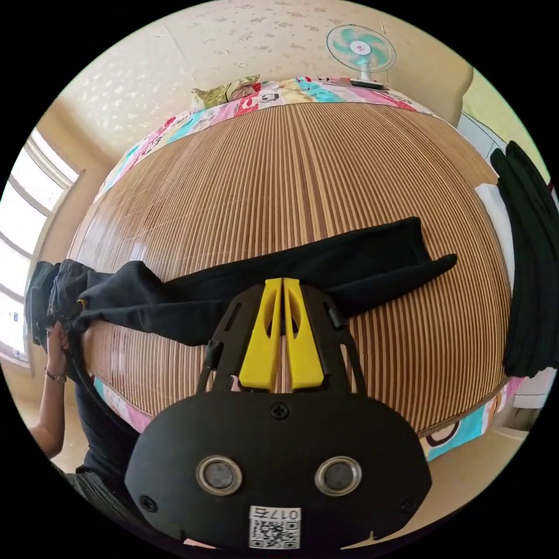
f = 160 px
### How far back from the lens is the spot at (x=300, y=138) (centimetres)?
23.7

### The spot at (x=346, y=249) and the spot at (x=314, y=216): which of them is farther from the lens?
spot at (x=314, y=216)

### Find the distance between the spot at (x=180, y=170) and the camera. (in centimetres)
28.9

### Depth check: is the spot at (x=335, y=273) in front of the spot at (x=162, y=200) from the camera's point of view?
Yes

